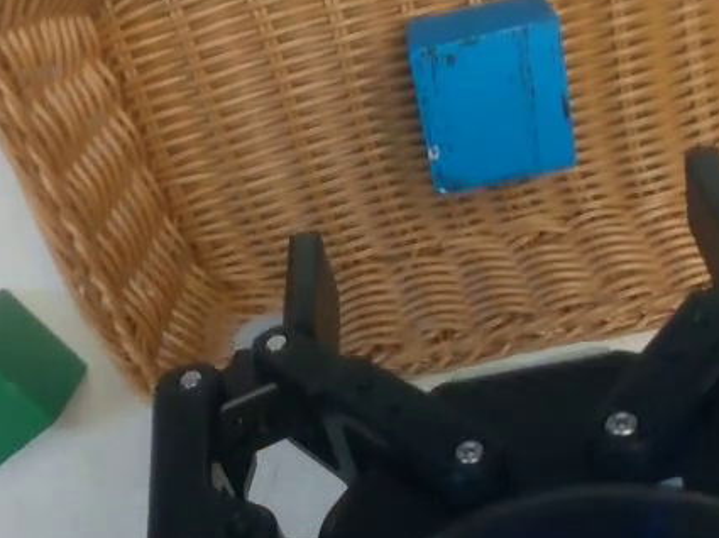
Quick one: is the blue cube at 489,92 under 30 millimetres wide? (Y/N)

N.

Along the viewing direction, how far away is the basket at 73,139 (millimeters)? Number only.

374

